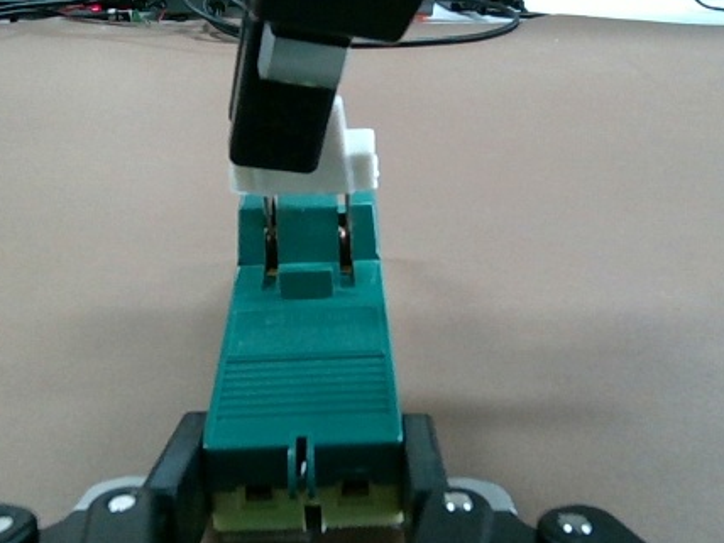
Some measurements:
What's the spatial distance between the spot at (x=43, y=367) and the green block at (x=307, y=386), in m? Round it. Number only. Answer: 0.10
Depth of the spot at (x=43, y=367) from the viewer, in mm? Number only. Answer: 202
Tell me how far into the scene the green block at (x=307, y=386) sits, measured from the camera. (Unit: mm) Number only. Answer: 153
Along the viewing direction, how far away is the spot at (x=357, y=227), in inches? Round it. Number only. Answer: 8
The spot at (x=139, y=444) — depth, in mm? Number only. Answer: 177
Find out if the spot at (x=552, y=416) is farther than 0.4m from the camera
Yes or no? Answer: No
